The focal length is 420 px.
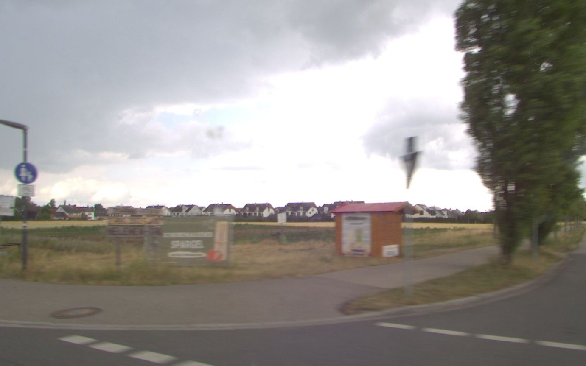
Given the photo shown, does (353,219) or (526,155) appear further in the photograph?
(353,219)

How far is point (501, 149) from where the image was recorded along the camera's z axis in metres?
12.0

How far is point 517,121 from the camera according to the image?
12.2m

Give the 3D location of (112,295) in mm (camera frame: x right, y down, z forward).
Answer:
(-3690, 2232, 8609)

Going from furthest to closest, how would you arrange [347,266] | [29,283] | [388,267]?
[347,266]
[388,267]
[29,283]

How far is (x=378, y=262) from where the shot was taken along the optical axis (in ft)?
50.2

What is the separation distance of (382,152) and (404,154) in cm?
44

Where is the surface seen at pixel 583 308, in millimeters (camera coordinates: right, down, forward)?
(5650, 2332, 7664)

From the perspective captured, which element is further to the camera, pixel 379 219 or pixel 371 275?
pixel 379 219

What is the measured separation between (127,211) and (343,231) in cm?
978

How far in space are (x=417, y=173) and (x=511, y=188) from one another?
575 cm

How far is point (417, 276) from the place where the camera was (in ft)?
37.3

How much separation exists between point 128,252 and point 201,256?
8.05m

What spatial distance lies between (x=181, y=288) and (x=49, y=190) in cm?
557

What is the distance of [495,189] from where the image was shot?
12.4 m

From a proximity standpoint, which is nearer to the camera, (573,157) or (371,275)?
(371,275)

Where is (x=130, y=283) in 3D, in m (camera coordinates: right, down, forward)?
(-4.01, 2.40, 10.37)

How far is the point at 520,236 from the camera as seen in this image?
1203 centimetres

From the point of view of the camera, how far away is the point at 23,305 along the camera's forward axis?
7.69m

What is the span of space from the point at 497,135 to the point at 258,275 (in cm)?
802

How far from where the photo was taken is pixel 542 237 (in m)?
17.7

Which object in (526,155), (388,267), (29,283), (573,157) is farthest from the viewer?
(573,157)

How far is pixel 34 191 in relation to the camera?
1223 centimetres
